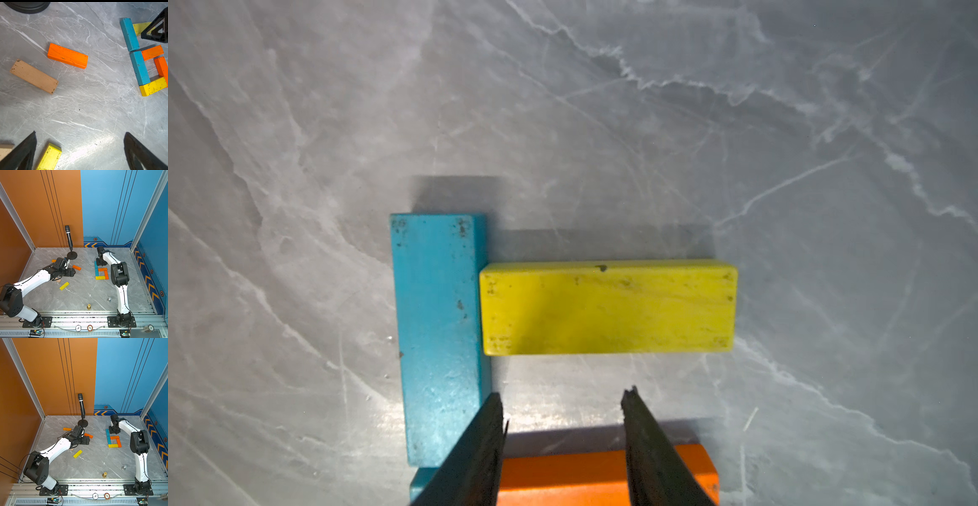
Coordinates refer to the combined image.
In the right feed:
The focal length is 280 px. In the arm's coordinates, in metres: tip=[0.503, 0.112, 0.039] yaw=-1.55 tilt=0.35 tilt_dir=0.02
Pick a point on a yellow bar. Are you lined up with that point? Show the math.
Yellow bar: pixel (608, 308)
Where the gripper would land: (565, 369)
Offset right in the picture ≈ 0.015 m
Offset up in the picture ≈ 0.030 m
Picture right, in the arm's axes = (cos(yaw), sin(yaw)) = (cos(-1.55), sin(-1.55)) = (0.021, -1.000)
Picture up, in the arm's axes = (-sin(yaw), cos(yaw)) = (1.000, 0.021)
Move = offset right × picture right + offset up × picture up = 0.015 × (0.021, -1.000) + 0.030 × (1.000, 0.021) = (0.030, -0.014) m
New position = tip + move = (0.503, 0.112) + (0.030, -0.014) = (0.533, 0.098) m
Length of the move = √(0.030² + (-0.014)²) = 0.033 m
Lined up (within 0.02 m)? 0.033 ≥ 0.02, so no
